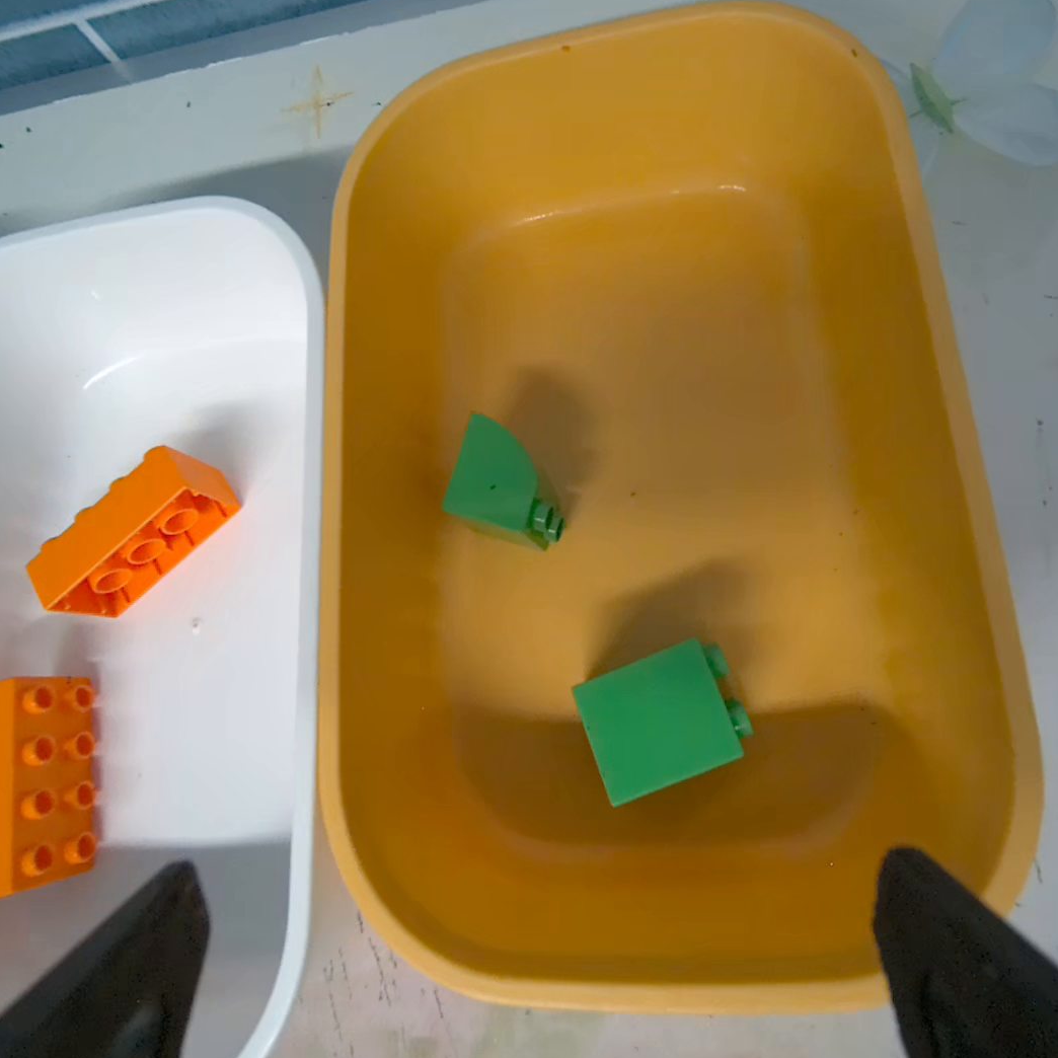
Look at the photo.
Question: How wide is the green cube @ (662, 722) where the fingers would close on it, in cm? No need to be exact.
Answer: 4 centimetres

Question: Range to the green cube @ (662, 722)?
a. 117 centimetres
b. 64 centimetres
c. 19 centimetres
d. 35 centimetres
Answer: c

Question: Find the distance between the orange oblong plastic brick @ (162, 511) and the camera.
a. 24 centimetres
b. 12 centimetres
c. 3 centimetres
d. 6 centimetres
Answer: a

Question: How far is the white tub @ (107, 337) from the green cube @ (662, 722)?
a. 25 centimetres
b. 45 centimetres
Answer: a

